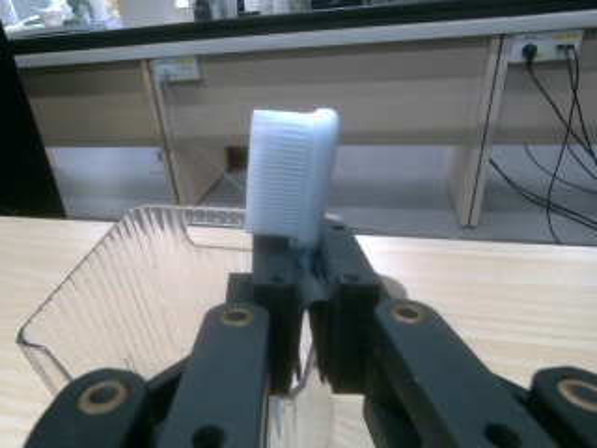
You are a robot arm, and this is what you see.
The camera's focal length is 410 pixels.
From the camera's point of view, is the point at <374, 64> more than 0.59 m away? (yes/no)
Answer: yes
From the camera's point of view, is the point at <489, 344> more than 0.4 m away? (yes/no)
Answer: no
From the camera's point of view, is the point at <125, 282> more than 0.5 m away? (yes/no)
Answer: no
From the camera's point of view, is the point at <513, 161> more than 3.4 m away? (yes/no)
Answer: no
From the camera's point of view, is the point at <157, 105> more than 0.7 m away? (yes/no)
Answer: yes
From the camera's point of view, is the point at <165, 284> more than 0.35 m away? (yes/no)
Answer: no
